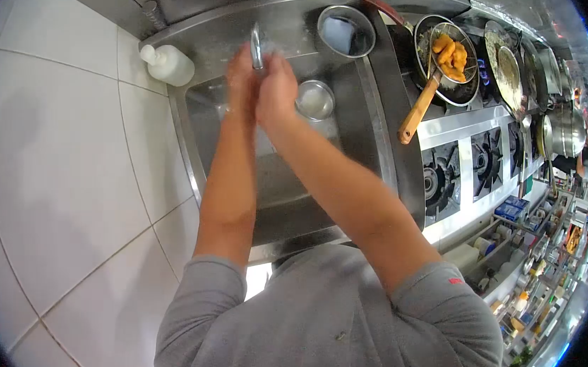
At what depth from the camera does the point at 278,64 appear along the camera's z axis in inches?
14.43

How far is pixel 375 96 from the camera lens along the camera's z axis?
0.572 m

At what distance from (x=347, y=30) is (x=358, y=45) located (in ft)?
0.181

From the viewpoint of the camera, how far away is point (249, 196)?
389mm

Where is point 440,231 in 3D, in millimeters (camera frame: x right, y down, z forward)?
(1541, 525, 1859)

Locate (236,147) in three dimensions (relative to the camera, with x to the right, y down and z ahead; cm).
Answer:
(-10.4, -6.3, 37.6)

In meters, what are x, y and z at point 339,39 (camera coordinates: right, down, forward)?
(0.127, -0.380, 0.477)

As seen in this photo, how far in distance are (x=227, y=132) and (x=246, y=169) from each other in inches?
2.97

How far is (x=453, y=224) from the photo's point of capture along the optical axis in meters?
1.841

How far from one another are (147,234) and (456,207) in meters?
1.030

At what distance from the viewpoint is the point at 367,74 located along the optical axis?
557 millimetres

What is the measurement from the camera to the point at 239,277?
287 millimetres

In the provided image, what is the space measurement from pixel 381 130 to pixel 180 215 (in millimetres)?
595

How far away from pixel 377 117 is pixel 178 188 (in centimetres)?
58.5

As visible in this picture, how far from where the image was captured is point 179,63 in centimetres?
40.7

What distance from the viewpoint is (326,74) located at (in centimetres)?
80.4

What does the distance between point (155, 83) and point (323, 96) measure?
638mm

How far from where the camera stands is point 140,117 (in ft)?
1.180
